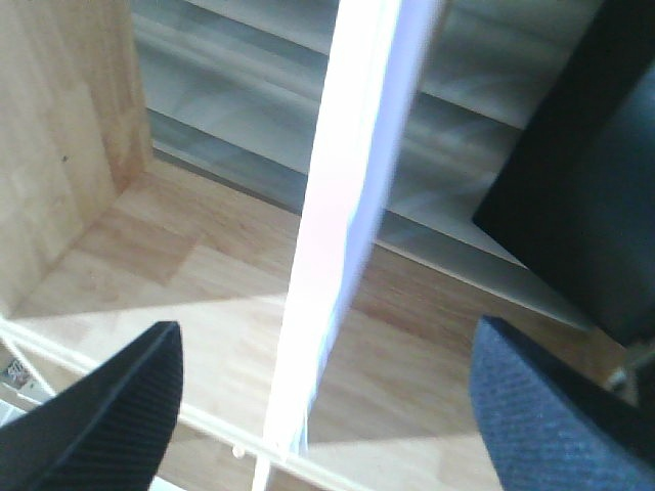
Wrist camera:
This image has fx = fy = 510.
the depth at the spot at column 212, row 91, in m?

0.716 m

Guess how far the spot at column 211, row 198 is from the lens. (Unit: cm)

69.7 cm

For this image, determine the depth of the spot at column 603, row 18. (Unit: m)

0.438 m

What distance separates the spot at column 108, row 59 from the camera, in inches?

21.5 in

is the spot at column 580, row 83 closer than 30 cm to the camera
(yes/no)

no

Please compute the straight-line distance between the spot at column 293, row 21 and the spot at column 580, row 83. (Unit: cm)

33.4 cm

